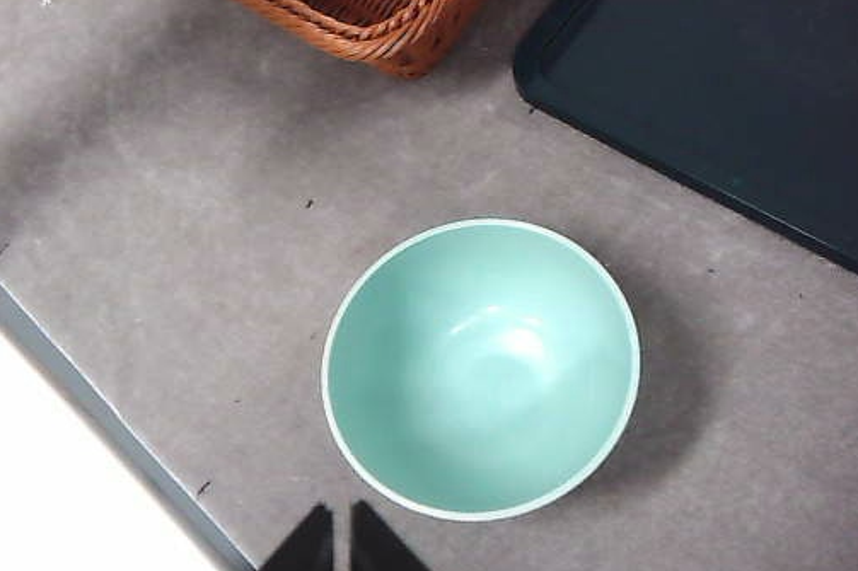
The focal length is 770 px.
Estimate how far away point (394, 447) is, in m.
0.322
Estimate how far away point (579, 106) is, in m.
0.367
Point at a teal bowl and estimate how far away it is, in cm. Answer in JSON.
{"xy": [481, 367], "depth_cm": 34.0}
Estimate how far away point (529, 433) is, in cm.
32.0
